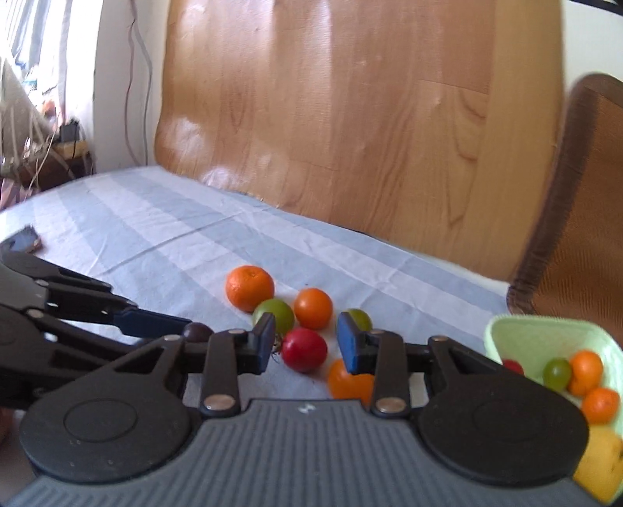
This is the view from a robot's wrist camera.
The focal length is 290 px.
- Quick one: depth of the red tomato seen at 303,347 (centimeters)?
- 17.1 cm.
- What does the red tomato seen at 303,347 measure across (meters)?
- 0.029 m.
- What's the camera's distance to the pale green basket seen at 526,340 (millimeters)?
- 164 mm.
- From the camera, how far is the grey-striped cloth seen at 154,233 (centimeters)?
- 31.7 cm.
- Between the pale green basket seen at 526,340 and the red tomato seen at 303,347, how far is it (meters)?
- 0.168 m.
